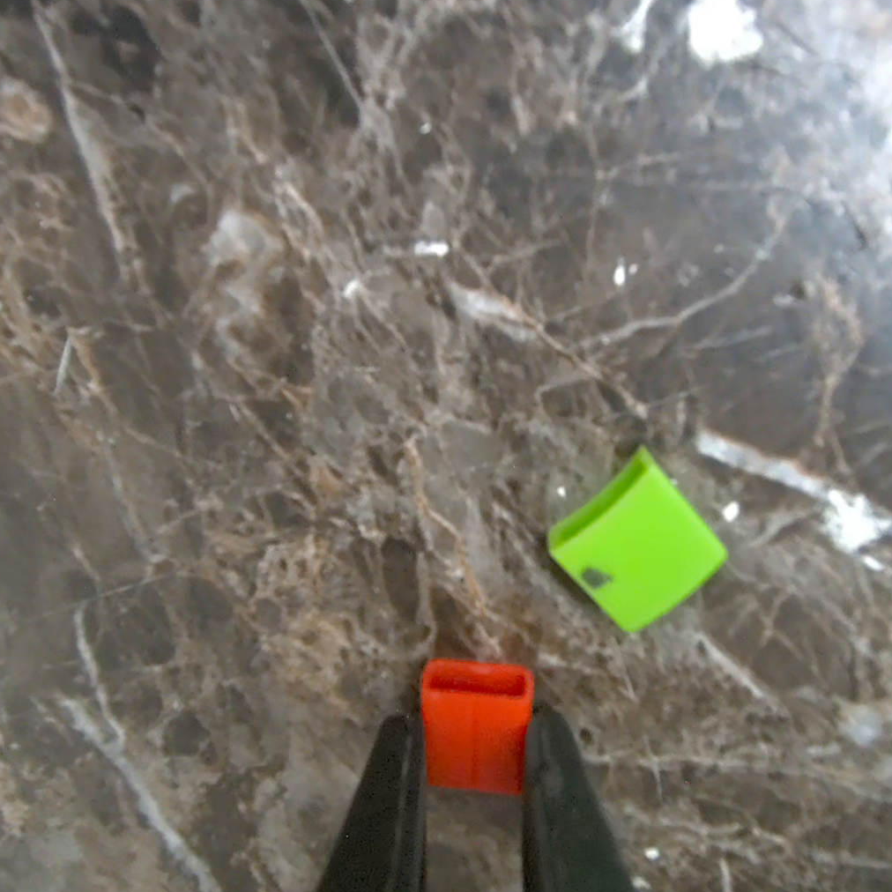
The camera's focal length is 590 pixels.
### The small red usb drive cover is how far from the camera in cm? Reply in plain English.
It's 9.1 cm away.

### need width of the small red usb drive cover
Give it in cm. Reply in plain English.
I'd estimate 1.6 cm.

